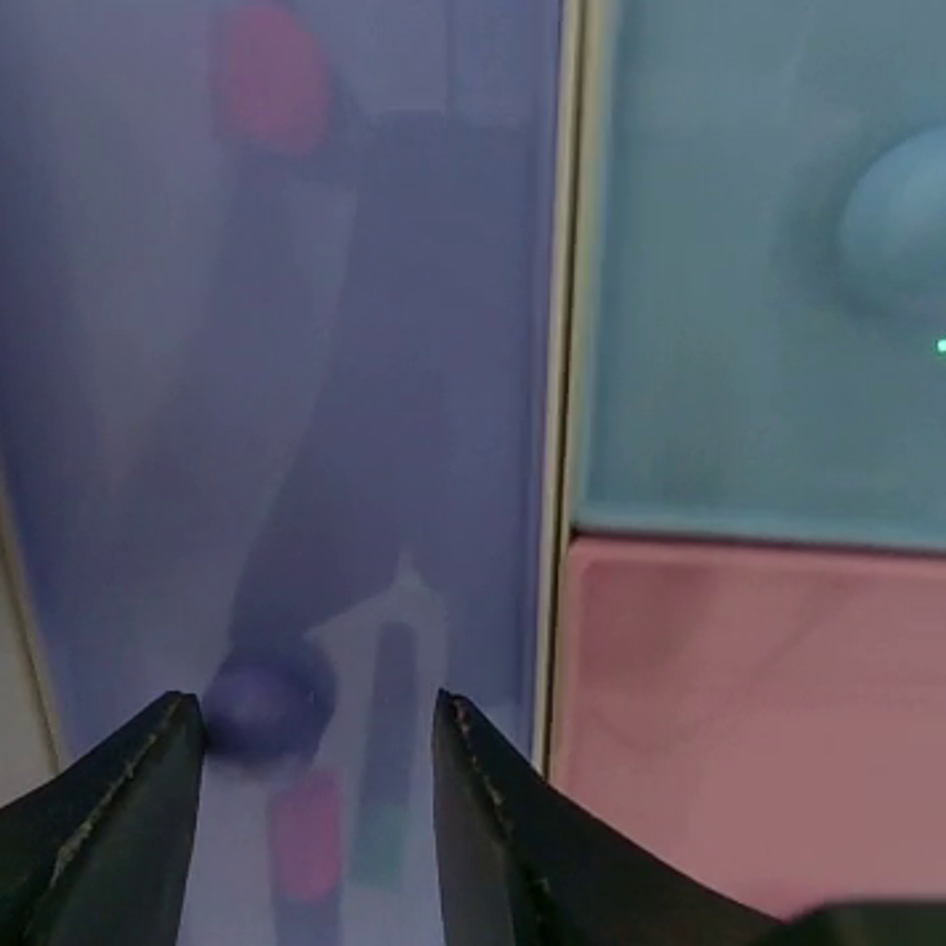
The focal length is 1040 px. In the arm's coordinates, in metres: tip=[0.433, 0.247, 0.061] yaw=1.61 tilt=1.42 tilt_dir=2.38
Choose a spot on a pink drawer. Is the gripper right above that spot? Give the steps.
Pink drawer: at (814, 729)
Where the gripper would land: (312, 716)
Gap right in the picture ≈ 0.004 m
Gap up in the picture ≈ 0.002 m
Picture right, in the arm's axes = (cos(yaw), sin(yaw)) = (cos(1.61), sin(1.61)) = (-0.039, 0.999)
Picture up, in the arm's axes = (-sin(yaw), cos(yaw)) = (-0.999, -0.039)
Move = gap right * picture right + gap up * picture up = 0.004 * (-0.039, 0.999) + 0.002 * (-0.999, -0.039) = (-0.002, 0.004) m
New position = tip + move = (0.433, 0.247) + (-0.002, 0.004) = (0.431, 0.251) m
Distance to move = sqrt((-0.002)^2 + 0.004^2) = 0.004 m
Lined up (within 0.02 m)? 0.004 < 0.02, so yes
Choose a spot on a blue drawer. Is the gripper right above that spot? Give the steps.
Blue drawer: at (896, 285)
Where the gripper would land: (312, 716)
Gap right in the picture ≈ -0.023 m (measured parallel to the ground, though from here the point appears right of the landing spot)
Gap up in the picture ≈ 0.055 m
Picture right, in the arm's axes = (cos(yaw), sin(yaw)) = (cos(1.61), sin(1.61)) = (-0.039, 0.999)
Picture up, in the arm's axes = (-sin(yaw), cos(yaw)) = (-0.999, -0.039)
Move = gap right * picture right + gap up * picture up = -0.023 * (-0.039, 0.999) + 0.055 * (-0.999, -0.039) = (-0.054, -0.025) m
New position = tip + move = (0.433, 0.247) + (-0.054, -0.025) = (0.379, 0.222) m
Distance to move = sqrt((-0.054)^2 + (-0.025)^2) = 0.060 m
Lined up (within 0.02 m)? 0.060 >= 0.02, so no
